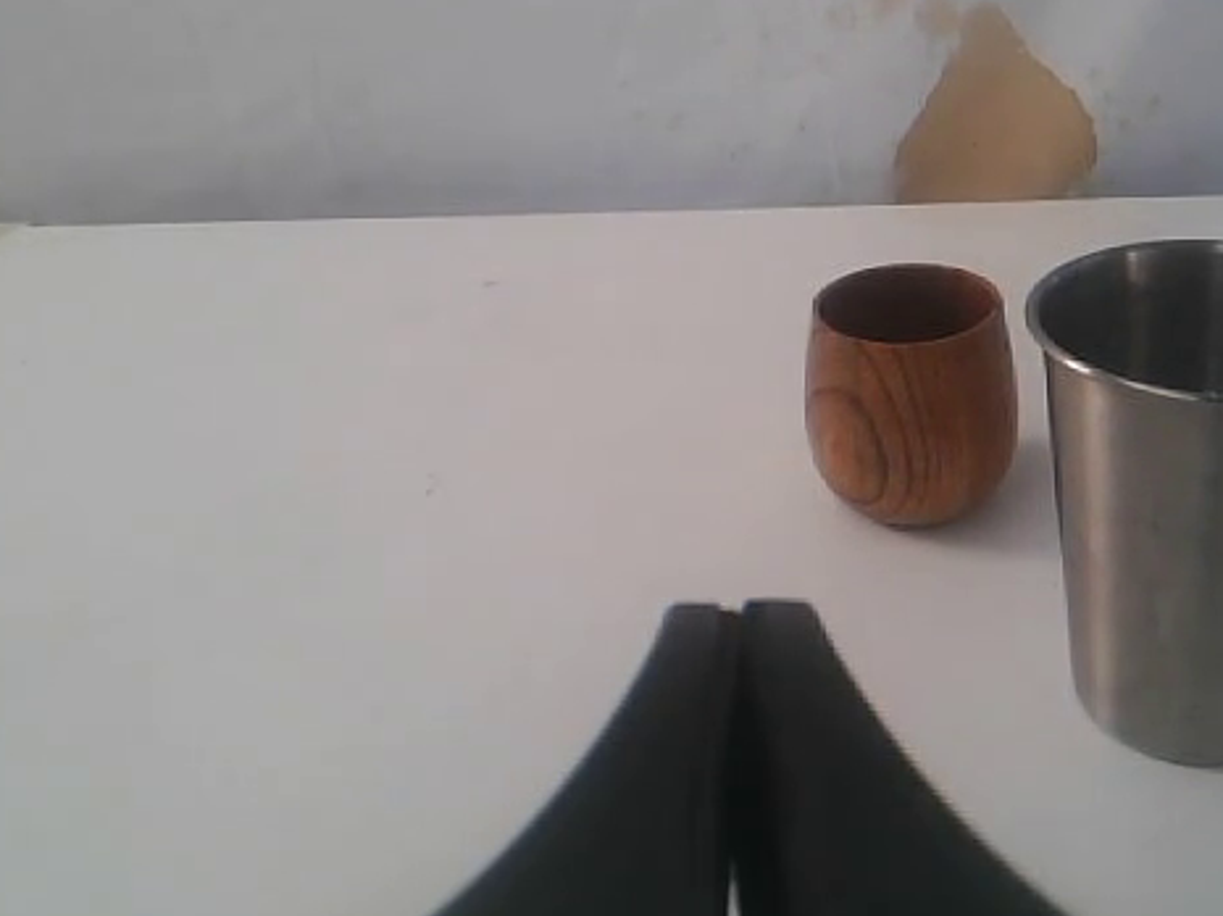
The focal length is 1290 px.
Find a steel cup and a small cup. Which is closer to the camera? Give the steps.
Steel cup: at (1205, 493), depth ≈ 30.4 cm
Small cup: at (911, 393), depth ≈ 42.1 cm
Comparison: 30.4 < 42.1
Closer: steel cup
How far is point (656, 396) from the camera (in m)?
0.56
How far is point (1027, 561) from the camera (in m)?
0.44
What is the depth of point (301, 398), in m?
0.58
